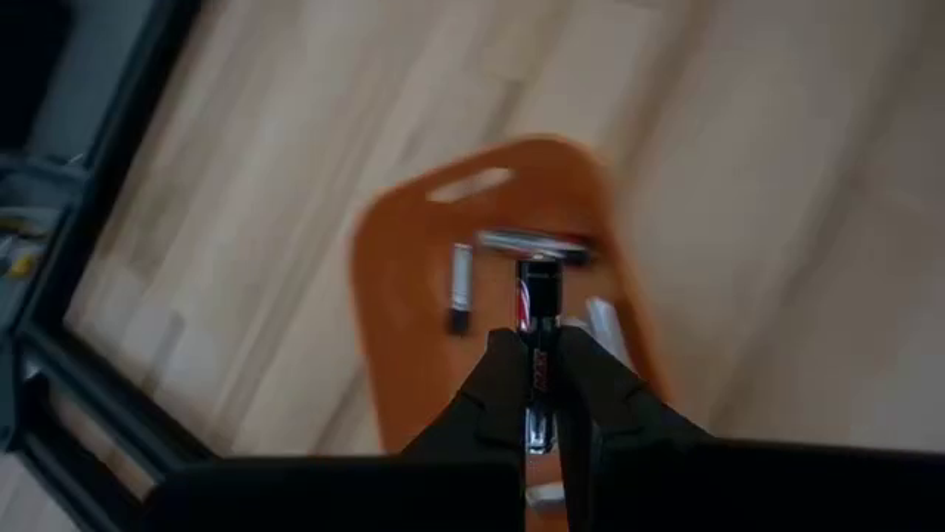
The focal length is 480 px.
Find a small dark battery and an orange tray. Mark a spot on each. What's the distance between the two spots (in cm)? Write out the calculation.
Small dark battery: pixel (539, 271), depth ≈ 9.8 cm
Orange tray: pixel (526, 185), depth ≈ 19.2 cm
Difference in the image plane ≈ 3.5 cm
Depth difference = 19.2 - 9.8 = 9.4 cm
Distance = √(difference in the image plane² + depth difference²) = √(3.5² + 9.4²) = 10.0 cm
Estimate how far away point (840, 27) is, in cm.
19.4
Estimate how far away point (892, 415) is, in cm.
17.3
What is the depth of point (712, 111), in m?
0.207
